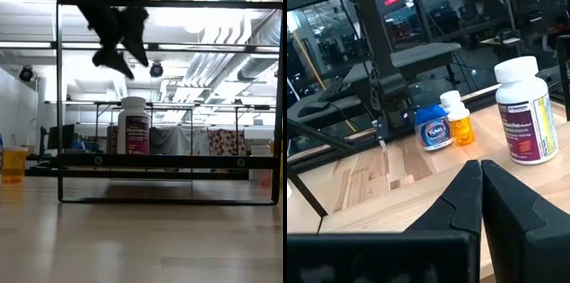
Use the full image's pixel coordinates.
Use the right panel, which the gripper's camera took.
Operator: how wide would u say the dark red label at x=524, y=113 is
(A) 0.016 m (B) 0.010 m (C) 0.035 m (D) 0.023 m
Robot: (C)
